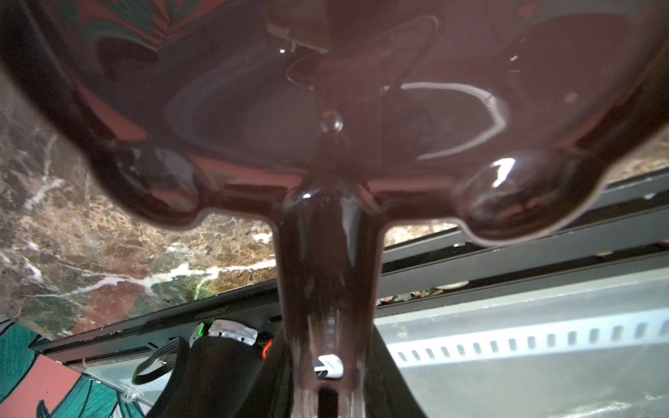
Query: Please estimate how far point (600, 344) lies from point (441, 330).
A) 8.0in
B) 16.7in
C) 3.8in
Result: C
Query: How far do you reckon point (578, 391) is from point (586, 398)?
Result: 0.6in
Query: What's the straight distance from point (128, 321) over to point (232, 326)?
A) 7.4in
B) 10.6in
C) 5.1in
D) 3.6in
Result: C
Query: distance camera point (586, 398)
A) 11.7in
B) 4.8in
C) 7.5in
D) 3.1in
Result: C
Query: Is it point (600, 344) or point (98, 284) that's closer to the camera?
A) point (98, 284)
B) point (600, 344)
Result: B
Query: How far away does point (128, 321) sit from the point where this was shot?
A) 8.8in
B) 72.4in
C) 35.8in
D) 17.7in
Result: A
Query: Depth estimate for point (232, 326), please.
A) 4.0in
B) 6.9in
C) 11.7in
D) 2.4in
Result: B
